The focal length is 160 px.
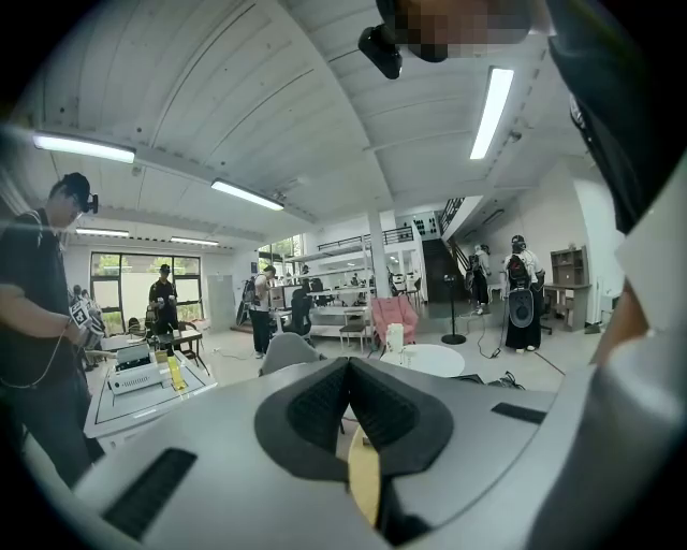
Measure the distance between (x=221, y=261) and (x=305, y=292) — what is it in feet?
11.81

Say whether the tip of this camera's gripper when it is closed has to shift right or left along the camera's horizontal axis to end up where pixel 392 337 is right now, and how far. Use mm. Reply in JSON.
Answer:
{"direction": "right", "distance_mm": 283}

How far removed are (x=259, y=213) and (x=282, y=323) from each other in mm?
2417

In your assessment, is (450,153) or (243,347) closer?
(450,153)

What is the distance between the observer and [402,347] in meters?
1.02

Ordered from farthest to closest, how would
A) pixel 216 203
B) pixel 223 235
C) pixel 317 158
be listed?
pixel 223 235 > pixel 216 203 > pixel 317 158

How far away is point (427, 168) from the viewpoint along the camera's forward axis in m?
2.19

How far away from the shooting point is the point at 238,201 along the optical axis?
100.35 inches

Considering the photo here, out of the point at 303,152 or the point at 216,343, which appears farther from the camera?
the point at 216,343

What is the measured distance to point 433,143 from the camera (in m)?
1.65

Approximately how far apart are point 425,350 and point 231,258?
5.77 m

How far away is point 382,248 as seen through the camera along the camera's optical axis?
320.5 centimetres

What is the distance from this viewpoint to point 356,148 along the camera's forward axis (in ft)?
5.87

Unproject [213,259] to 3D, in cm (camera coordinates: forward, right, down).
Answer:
(417.6, -414.0, -52.5)

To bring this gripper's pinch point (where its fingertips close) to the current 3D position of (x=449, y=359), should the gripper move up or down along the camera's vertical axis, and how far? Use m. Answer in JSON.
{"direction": "down", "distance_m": 0.451}

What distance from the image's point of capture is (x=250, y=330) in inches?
168.08

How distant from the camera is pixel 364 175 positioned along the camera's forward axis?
2.40 metres

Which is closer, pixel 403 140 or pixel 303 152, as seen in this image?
pixel 403 140

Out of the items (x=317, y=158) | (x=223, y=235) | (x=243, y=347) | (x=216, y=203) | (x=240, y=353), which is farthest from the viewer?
(x=223, y=235)

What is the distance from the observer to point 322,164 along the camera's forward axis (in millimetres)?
2054

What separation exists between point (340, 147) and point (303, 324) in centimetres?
281.7

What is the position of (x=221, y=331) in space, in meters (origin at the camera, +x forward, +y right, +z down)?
(4.166, -3.889, 1.708)

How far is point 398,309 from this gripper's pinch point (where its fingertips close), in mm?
2732

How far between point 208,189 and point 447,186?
4226mm

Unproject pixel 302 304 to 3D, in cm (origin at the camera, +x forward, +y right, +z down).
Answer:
(284.1, -80.9, 50.8)

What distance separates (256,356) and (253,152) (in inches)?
127.00

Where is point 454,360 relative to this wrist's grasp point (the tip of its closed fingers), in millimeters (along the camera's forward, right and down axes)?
(694, 633, 449)
